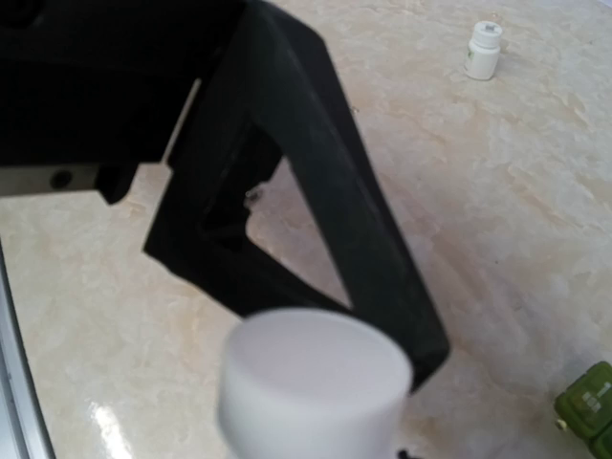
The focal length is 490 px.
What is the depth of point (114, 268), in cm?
34.7
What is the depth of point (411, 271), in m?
0.081
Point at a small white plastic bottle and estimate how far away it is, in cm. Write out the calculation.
Pixel: (483, 47)
Edges: (467, 46), (499, 54)
Apparent span = √((499 - 467)² + (54 - 46)²) = 33 px
True span ≈ 3.0 cm
Depth = focal length × true span / apparent span = 490 × 3.0 / 33 = 44.5 cm
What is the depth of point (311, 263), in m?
0.334
